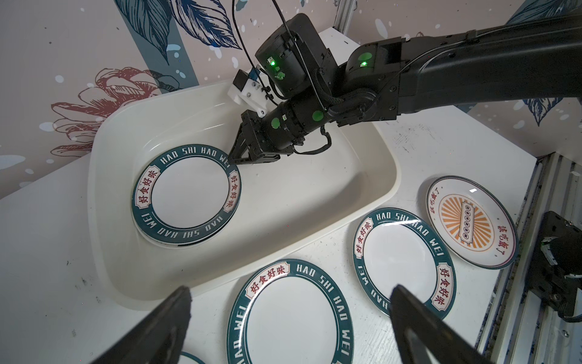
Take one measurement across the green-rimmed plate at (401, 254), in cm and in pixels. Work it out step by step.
Physical span ~ 18.0 cm
Edges: (353, 260), (453, 264)
Span in the image = sqrt((453 - 353)**2 + (264 - 260)**2) = 100 px
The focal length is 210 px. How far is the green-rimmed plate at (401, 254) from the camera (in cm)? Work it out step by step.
Depth = focal length * physical span / span in the image = 210 * 18.0 / 100 = 37.8 cm
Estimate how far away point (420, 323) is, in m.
0.07
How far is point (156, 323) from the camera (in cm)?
7.1
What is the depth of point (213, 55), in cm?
49.4
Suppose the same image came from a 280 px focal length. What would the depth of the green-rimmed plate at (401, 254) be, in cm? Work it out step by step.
Depth = focal length * physical span / span in the image = 280 * 18.0 / 100 = 50.4 cm
